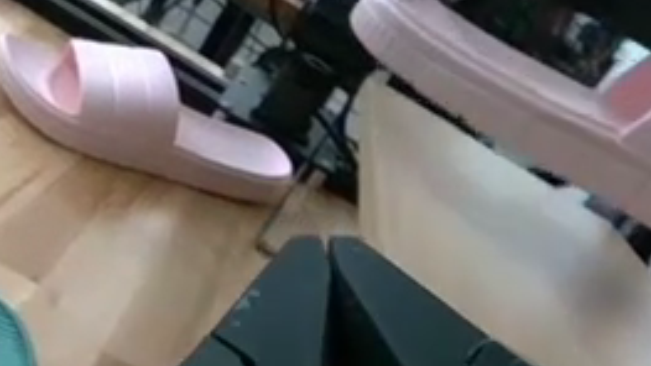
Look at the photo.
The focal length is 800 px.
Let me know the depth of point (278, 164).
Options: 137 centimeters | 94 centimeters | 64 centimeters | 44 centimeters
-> 64 centimeters
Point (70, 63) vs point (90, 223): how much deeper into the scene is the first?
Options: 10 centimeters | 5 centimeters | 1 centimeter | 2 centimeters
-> 10 centimeters
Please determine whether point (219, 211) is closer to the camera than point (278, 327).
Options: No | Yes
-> No
